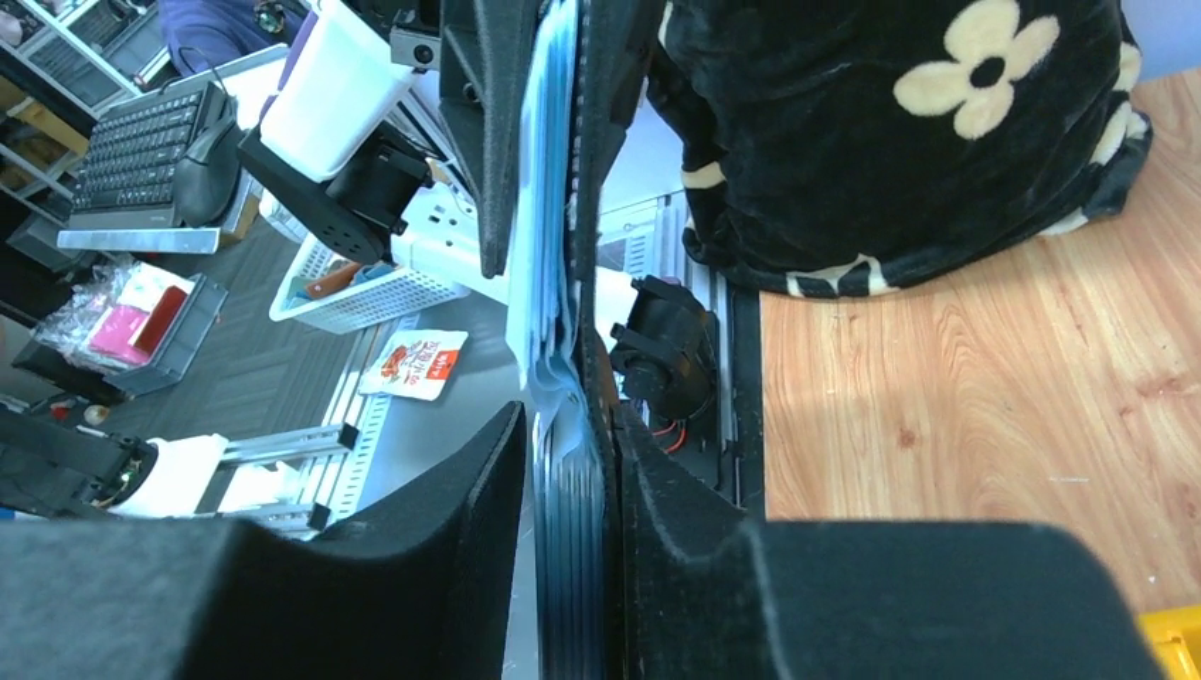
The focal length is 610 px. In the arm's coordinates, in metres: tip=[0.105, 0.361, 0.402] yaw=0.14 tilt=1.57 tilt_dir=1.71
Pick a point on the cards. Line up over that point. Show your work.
Cards: pixel (547, 269)
Spot straight below the gripper: below the picture
Offset right in the picture: about 0.023 m
Offset up in the picture: about -0.012 m (measured parallel to the ground, though from here the point appears above the landing spot)
Picture right, in the arm's axes = (cos(yaw), sin(yaw)) = (cos(0.14), sin(0.14)) = (0.990, 0.140)
Picture up, in the arm's axes = (-sin(yaw), cos(yaw)) = (-0.140, 0.990)
Move = offset right * picture right + offset up * picture up = 0.023 * (0.990, 0.140) + (-0.012) * (-0.140, 0.990) = (0.024, -0.009) m
Goal = tip + move = (0.105, 0.361) + (0.024, -0.009) = (0.129, 0.352) m
Distance to move = sqrt(0.024^2 + (-0.009)^2) = 0.026 m
Lined up before moving (within 0.02 m)? 0.026 >= 0.02, so no
